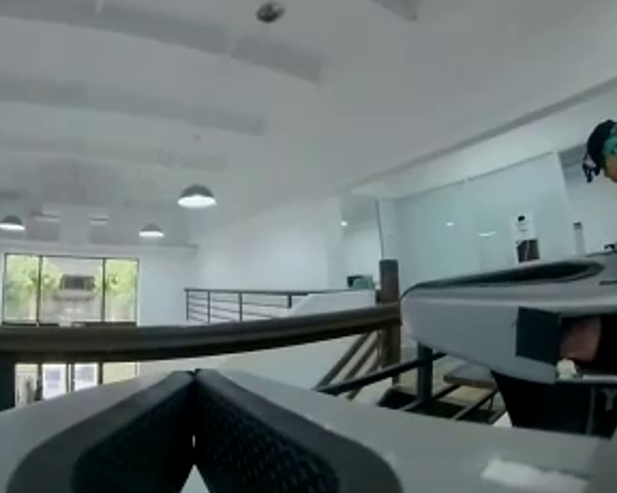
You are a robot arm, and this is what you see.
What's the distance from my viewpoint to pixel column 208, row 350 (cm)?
78.0 cm
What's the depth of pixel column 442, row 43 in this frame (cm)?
343.9 cm
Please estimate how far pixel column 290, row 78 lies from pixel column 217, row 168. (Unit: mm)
2506 mm
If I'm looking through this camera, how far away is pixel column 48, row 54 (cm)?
260.6 cm
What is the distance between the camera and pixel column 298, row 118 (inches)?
196.2 in
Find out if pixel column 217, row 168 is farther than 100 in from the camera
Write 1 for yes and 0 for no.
1
